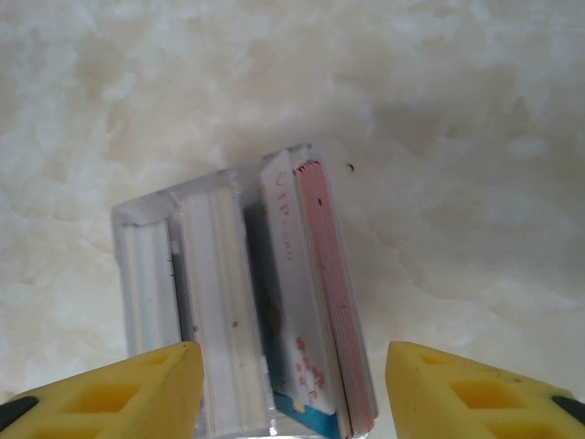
What's the camera depth reading for pixel <337, 117>? -> 19.8 cm
What's the camera depth reading for pixel <1, 219>? -> 23.6 cm
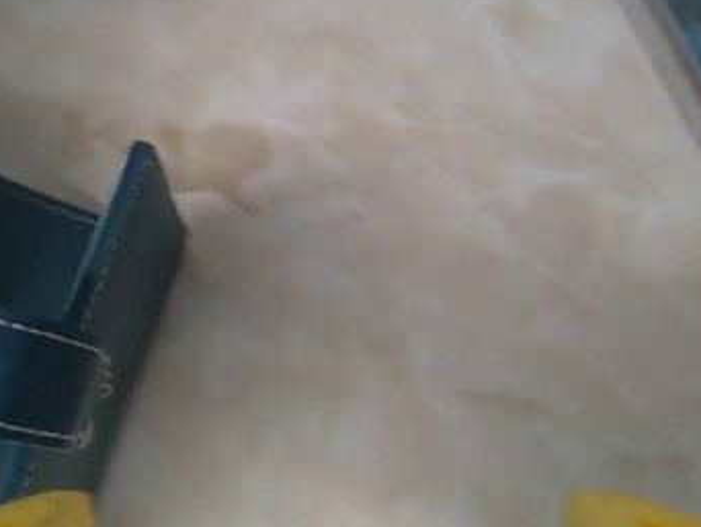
What's the camera depth reading for pixel <23, 191>? -> 23.4 cm
What's the camera depth reading for pixel <15, 115>? -> 26.7 cm
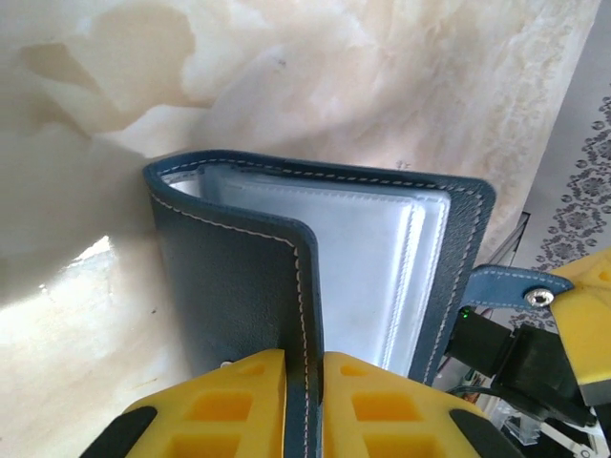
What's the camera depth reading for pixel <385, 367>? -> 13.1 cm
What's the camera depth reading for the pale snap seen at <540, 298>? -> 14.7 cm
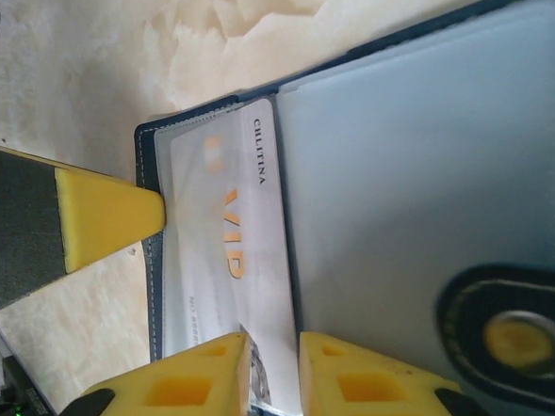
What's the camera depth reading for pixel <15, 298>? -> 11.6 cm
What's the camera depth reading for the card holder seen at <416, 150>? -> 8.2 cm
